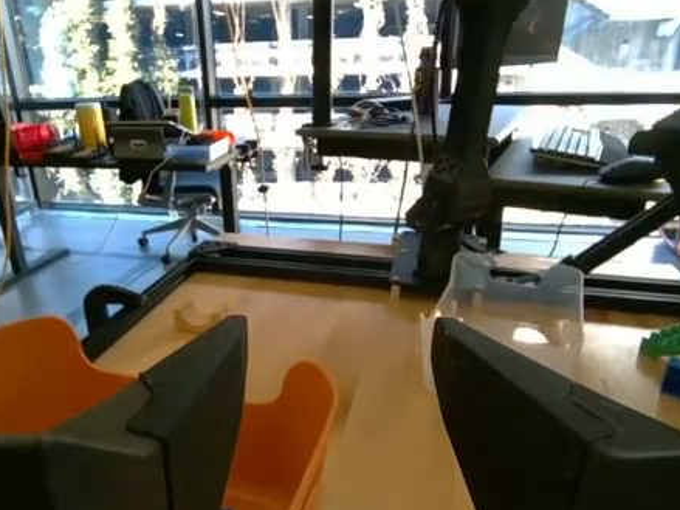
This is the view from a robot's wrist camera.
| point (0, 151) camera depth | 6.8 feet. |
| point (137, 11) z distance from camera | 10.5 feet. |
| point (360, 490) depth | 1.3 feet. |
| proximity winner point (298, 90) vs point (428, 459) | Point (428, 459). |
